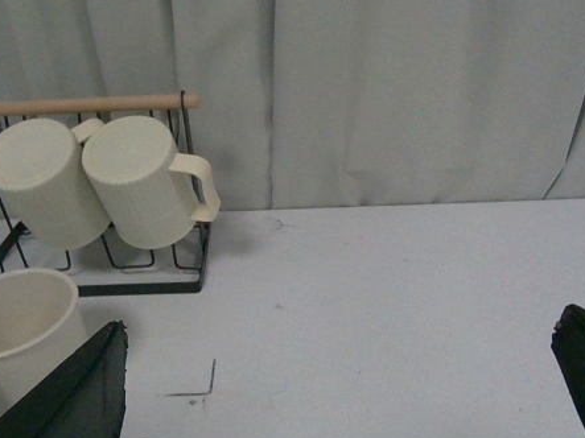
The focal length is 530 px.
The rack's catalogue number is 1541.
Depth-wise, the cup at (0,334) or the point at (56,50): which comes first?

The cup at (0,334)

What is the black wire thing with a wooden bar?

It is a drying rack.

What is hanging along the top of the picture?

It is a pale grey curtain.

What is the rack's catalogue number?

The rack's catalogue number is 1541.

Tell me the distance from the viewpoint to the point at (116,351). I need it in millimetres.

93 mm

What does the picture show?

A white table with cream mugs, two of them upside down on a rack, in front of a pale grey curtain, with dark gripper fingers at the lower edges.

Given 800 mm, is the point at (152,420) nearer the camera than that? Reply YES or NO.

YES

